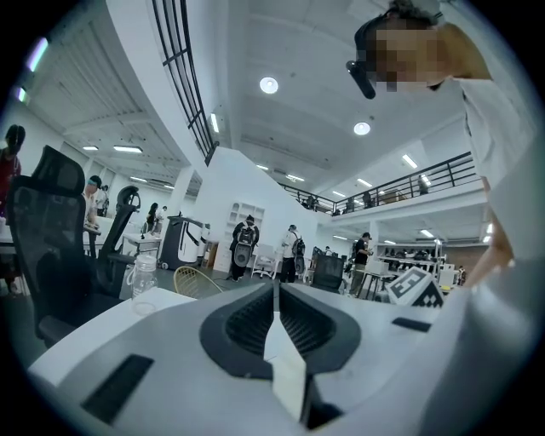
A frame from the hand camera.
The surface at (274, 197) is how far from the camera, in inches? 159.6 inches
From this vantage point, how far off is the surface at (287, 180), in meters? 9.199 meters
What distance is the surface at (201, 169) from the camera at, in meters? 3.327 meters
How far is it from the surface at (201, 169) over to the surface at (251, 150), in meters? 4.782 meters
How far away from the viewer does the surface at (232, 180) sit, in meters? 3.812 meters
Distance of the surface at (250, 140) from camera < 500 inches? yes
